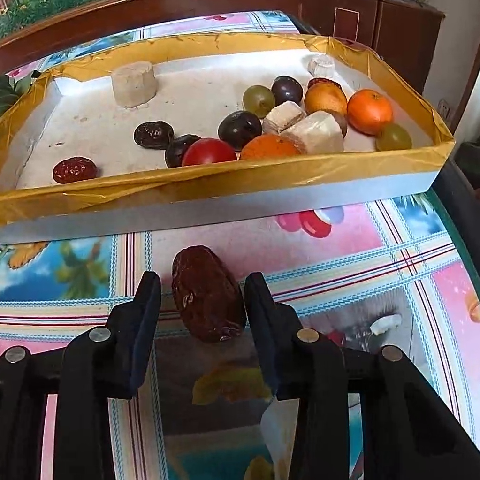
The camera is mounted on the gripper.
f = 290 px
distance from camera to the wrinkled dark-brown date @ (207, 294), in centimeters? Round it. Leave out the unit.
10
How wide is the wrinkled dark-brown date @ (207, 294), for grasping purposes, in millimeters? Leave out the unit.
26
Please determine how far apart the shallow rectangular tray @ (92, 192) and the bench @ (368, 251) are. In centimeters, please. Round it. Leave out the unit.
14
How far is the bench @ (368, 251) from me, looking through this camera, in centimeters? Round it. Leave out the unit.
13
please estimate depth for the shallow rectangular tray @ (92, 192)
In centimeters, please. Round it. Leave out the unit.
11
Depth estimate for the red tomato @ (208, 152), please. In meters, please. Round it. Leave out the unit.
0.14
